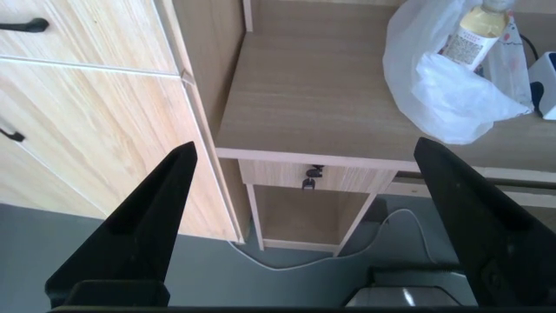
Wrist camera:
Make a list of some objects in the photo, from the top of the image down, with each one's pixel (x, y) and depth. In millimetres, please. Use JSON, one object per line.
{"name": "plastic bottle", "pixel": [484, 24], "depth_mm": 449}
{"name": "wooden cabinet", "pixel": [116, 34], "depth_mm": 374}
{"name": "white plastic bag", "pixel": [451, 103], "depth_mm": 423}
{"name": "wooden cabinet", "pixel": [102, 132], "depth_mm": 572}
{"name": "wooden cabinet", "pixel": [25, 181], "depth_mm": 892}

